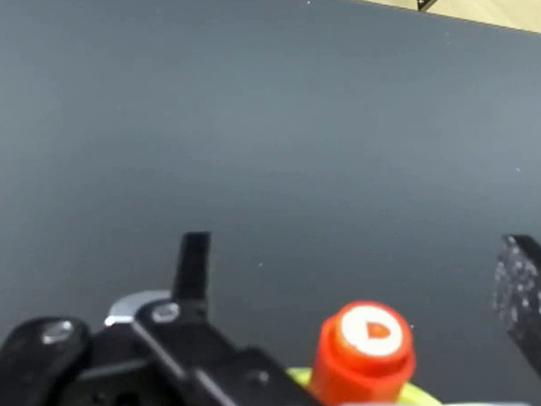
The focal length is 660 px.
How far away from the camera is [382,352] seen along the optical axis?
125 mm

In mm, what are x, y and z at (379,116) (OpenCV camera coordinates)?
(48, -38, 292)

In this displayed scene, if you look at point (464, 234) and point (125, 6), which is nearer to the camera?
point (125, 6)

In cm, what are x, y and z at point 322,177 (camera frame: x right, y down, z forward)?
(2.1, -1.1, 27.6)

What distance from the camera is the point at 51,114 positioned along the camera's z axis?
9.68 inches

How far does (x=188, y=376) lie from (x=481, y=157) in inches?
9.29

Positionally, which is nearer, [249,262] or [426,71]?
[249,262]

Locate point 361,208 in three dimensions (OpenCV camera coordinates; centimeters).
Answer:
(3.8, 0.2, 27.8)

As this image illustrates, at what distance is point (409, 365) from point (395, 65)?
7.85 inches

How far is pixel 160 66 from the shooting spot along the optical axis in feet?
0.869

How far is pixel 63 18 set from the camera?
25.6cm

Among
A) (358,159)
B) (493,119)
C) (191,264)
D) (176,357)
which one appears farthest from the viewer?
(493,119)

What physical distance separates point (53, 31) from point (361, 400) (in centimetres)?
19.3

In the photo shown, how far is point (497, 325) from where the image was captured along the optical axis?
0.285 meters

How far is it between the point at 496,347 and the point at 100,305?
6.46 inches

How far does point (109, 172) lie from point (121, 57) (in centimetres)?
4.9

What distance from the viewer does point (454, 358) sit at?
0.274 metres

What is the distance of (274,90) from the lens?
0.279 m

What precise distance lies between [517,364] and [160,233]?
0.159m

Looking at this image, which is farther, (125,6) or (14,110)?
(125,6)

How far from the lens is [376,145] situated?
28.8cm

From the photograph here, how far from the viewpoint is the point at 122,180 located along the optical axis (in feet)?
0.814

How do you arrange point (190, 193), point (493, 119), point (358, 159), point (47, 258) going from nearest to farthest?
point (47, 258), point (190, 193), point (358, 159), point (493, 119)
